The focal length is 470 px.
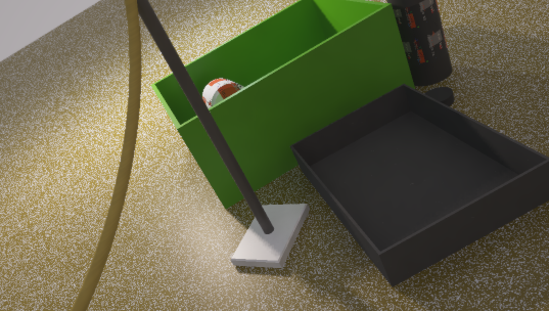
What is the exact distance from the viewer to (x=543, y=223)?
0.523 m

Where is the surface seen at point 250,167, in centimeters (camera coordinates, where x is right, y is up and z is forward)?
(-4.0, -2.0, 78.6)

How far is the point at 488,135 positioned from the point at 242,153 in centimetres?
36.4

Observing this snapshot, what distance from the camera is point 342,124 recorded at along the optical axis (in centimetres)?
78.1

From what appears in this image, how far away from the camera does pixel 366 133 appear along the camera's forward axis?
802mm

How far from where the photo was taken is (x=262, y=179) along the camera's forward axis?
80.3cm

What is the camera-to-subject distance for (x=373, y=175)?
70.6 cm

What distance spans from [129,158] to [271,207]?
30.3cm

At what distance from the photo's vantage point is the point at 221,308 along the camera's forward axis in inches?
24.04

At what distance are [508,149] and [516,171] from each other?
3.1 cm

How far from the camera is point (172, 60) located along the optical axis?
53.4 cm

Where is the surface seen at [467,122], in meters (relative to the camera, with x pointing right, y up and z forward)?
(0.261, 0.045, 0.646)

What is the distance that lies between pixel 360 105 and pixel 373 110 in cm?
3.9

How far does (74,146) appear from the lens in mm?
1415

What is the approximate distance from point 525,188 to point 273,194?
1.230ft

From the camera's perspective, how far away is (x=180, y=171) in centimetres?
98.5

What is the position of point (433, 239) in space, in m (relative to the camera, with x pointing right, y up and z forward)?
(0.175, -0.093, 0.520)
